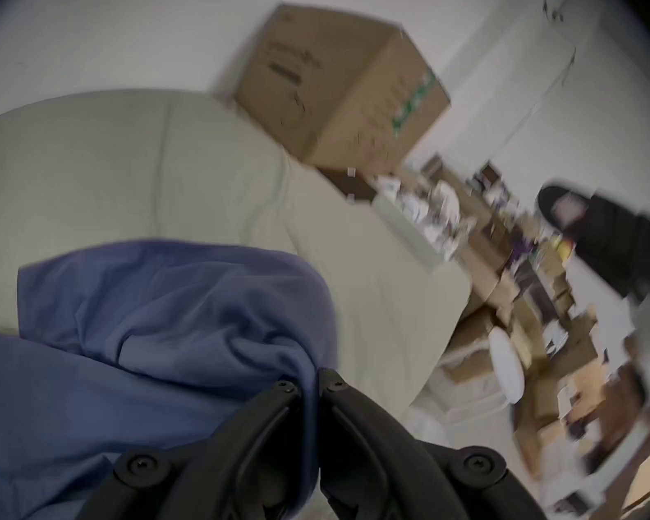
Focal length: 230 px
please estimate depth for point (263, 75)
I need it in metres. 0.665
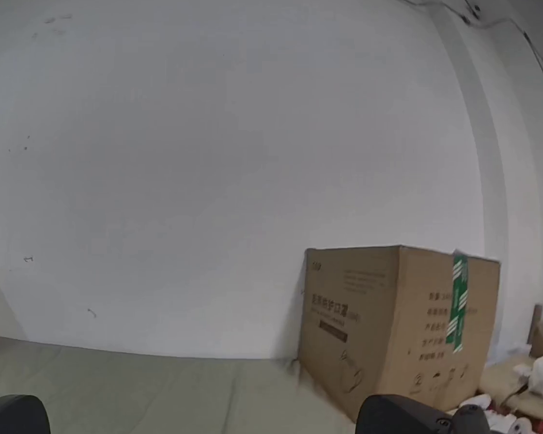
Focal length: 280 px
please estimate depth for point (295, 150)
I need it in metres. 1.284
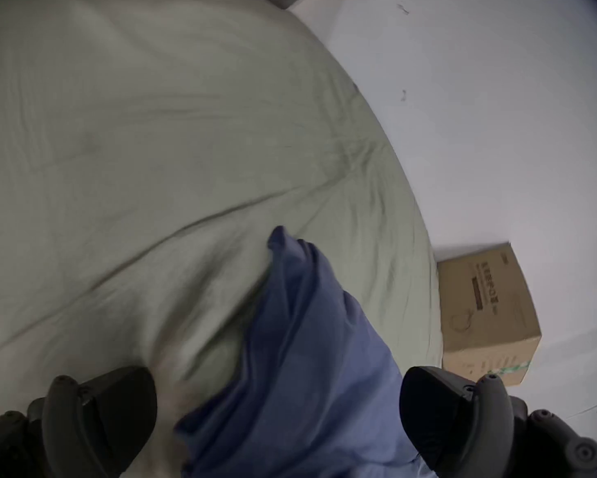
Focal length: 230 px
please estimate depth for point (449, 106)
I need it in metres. 0.777
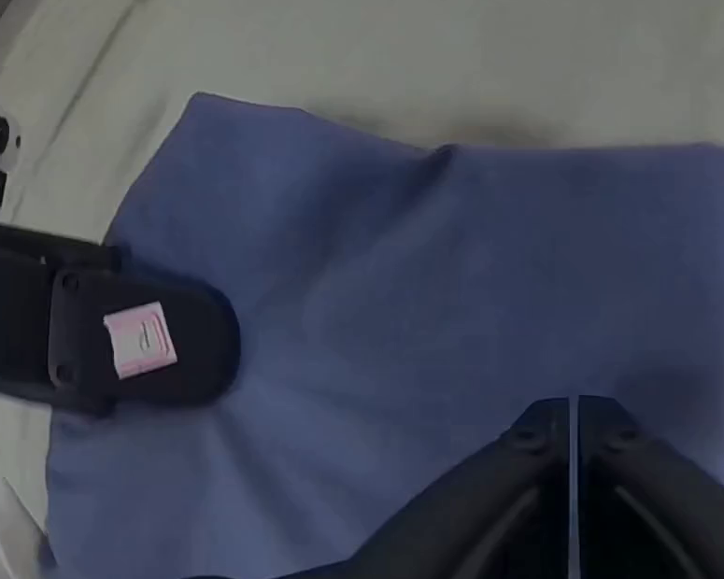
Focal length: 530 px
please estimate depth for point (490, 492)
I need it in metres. 0.078
